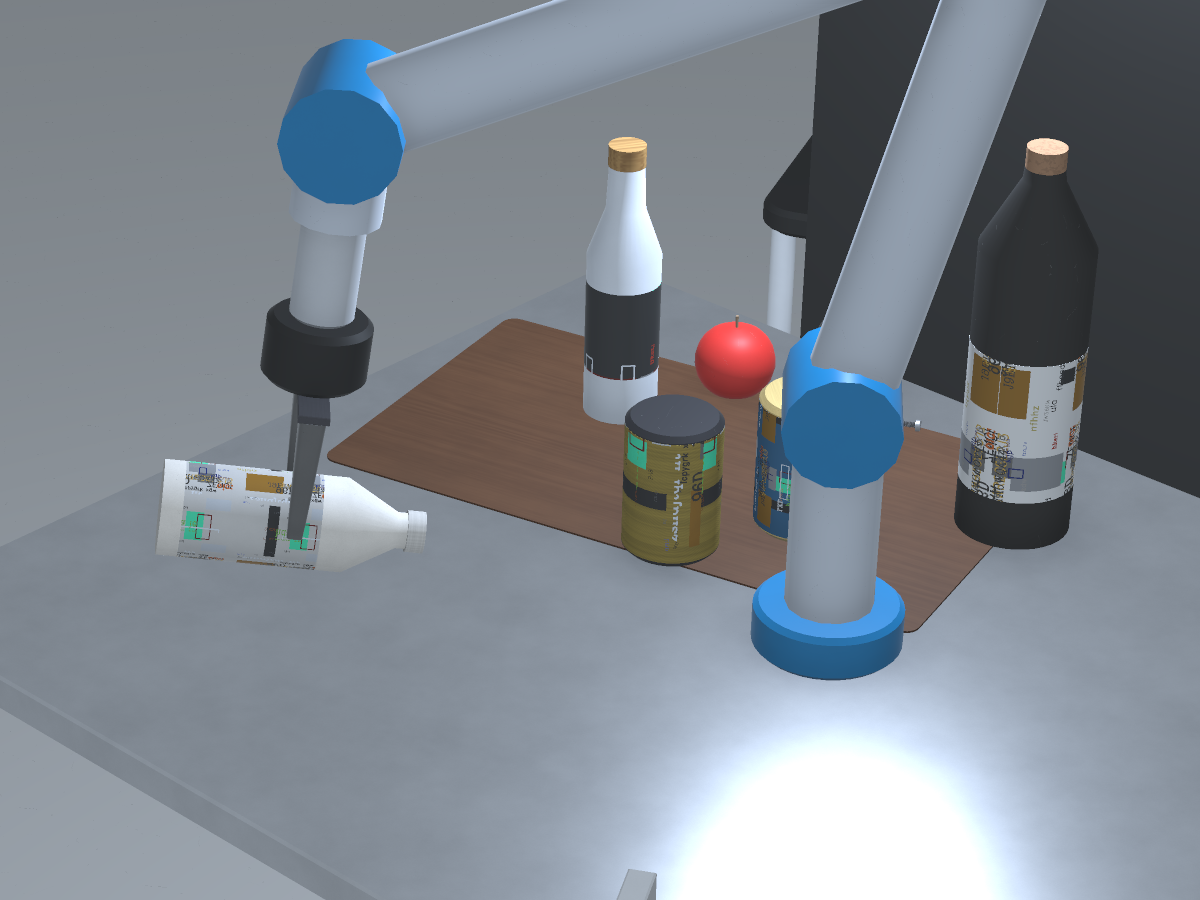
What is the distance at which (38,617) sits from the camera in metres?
2.345

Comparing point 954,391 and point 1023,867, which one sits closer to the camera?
point 1023,867

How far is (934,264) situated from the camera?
2166 millimetres

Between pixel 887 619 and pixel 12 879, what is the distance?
1288mm

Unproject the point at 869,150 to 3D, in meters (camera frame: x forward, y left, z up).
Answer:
(3.042, -0.251, 0.279)

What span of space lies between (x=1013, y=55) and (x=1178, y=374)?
0.858 m

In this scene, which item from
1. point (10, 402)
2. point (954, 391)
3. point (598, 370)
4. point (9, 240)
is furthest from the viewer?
point (9, 240)

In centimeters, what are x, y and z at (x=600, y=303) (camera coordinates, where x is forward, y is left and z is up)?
(257.6, 0.0, 11.6)

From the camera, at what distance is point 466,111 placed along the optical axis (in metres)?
2.138

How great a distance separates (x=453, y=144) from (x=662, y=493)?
2.585 metres

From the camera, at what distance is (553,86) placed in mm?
2125

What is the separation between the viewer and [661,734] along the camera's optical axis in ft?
7.323

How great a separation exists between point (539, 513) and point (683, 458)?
0.529ft

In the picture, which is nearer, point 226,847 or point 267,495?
point 267,495

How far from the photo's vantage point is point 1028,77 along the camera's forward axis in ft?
9.476

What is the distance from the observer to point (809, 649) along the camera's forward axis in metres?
2.280

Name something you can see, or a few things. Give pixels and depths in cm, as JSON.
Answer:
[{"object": "bottle", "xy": [1027, 360], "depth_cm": 238.5}]

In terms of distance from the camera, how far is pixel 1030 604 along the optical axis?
2394 mm
